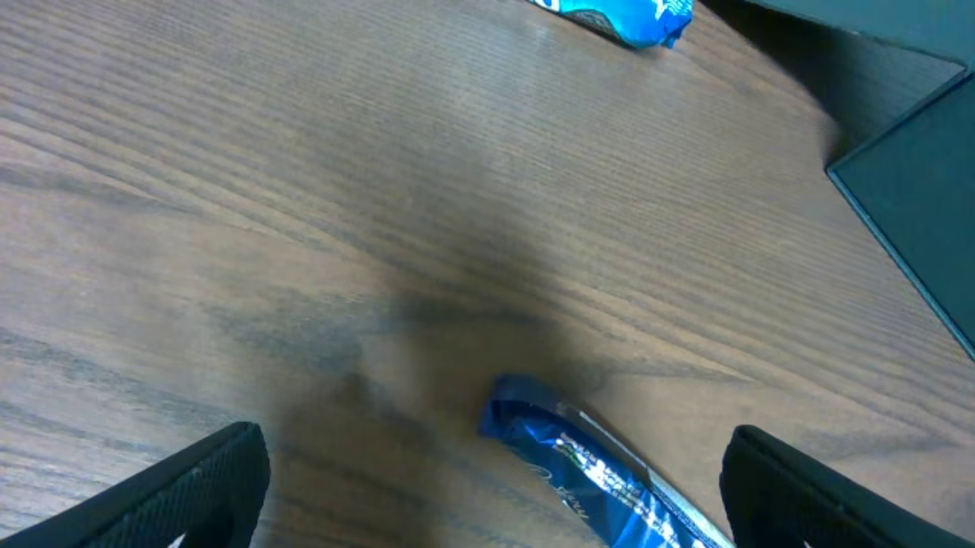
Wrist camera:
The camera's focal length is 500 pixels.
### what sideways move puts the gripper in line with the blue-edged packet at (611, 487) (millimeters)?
The lateral offset of the blue-edged packet at (611, 487) from the gripper fingertips is 45 millimeters right.

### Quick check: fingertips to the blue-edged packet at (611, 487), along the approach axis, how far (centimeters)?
Looking down the gripper's axis, the fingertips are behind the blue-edged packet at (611, 487) by 5.8 centimeters.

